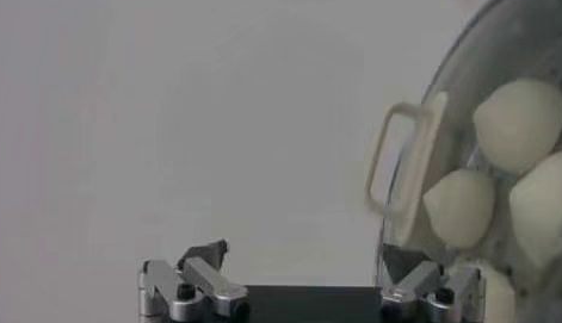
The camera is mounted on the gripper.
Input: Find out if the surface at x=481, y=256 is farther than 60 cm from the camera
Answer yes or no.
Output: No
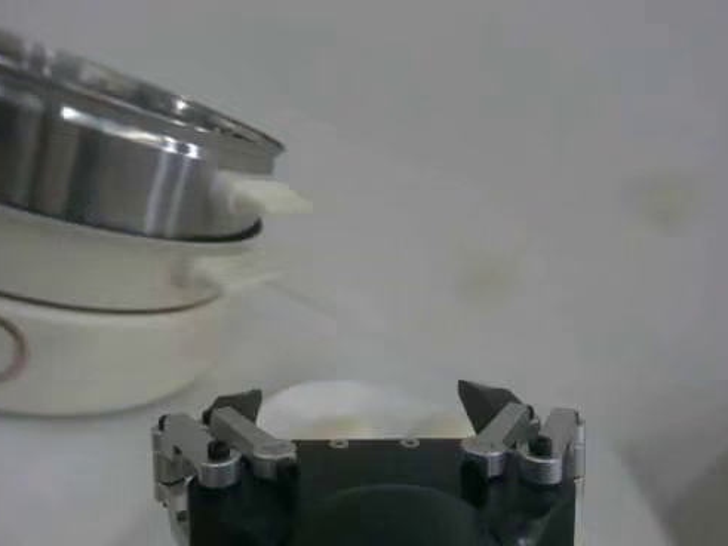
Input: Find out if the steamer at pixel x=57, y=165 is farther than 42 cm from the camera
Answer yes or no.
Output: No
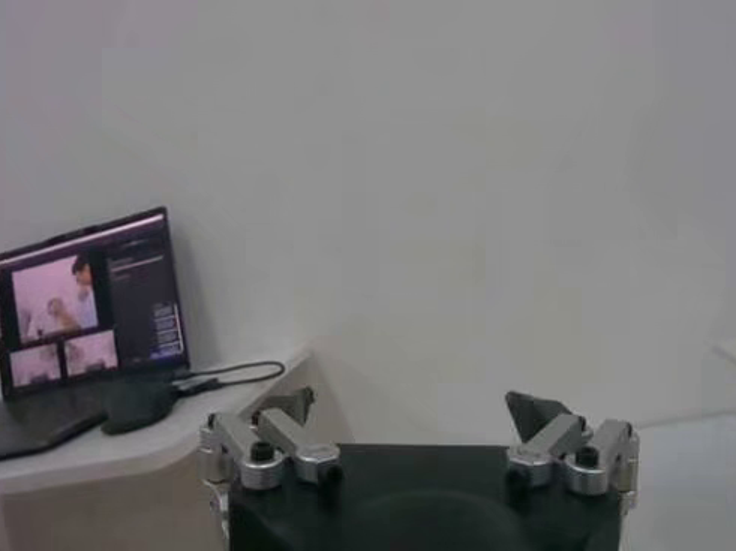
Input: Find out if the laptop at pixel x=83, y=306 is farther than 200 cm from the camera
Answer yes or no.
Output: No
